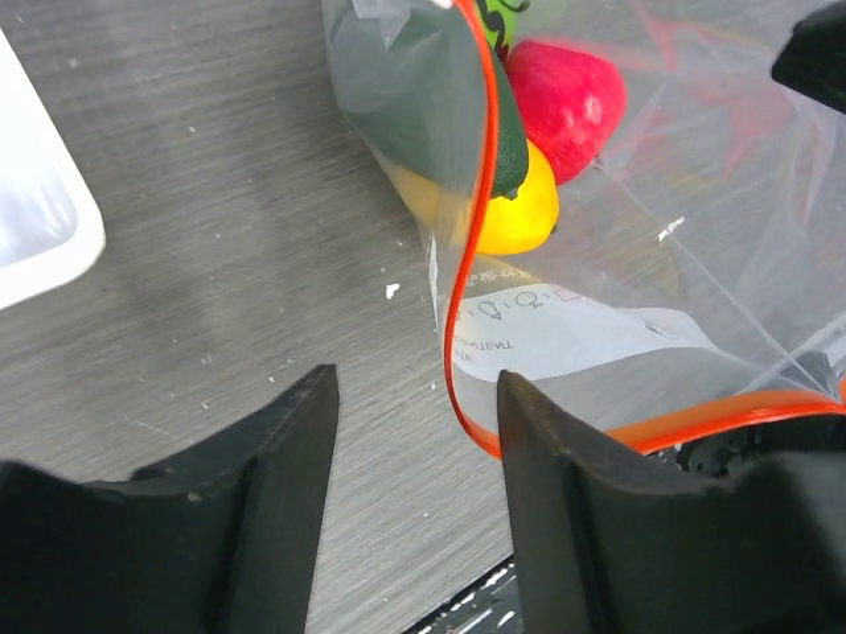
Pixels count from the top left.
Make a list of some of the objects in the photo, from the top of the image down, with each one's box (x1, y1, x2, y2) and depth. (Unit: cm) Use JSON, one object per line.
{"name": "red toy fruit", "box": [505, 40, 627, 185], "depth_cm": 26.1}
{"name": "yellow toy fruit", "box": [389, 141, 559, 256], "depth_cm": 24.4}

